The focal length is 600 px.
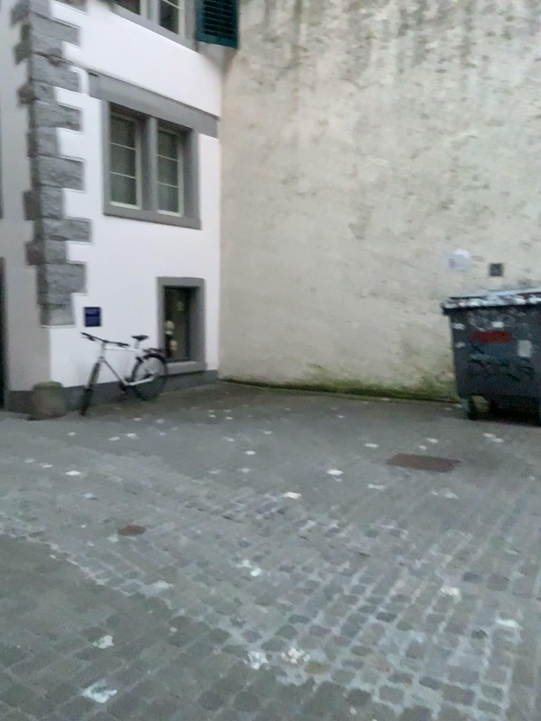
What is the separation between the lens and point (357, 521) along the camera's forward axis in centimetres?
379

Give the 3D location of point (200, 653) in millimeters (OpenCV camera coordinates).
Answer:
(-268, 1164, 2324)

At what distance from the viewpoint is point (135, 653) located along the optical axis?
232 centimetres

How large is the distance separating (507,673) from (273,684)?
87cm

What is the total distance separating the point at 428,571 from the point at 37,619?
6.15ft

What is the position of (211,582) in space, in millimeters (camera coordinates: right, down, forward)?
(-285, 1133, 2953)

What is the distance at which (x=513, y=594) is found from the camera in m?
2.84

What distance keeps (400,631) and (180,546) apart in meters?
1.40

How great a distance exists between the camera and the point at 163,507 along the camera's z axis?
13.6ft

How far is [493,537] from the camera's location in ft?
11.4

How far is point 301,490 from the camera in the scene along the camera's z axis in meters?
4.45

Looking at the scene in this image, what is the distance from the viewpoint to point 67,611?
2.65 meters

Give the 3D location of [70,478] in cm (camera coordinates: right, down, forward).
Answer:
(-161, 102, 488)

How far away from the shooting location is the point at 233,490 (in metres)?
4.51

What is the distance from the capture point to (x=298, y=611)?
8.77ft
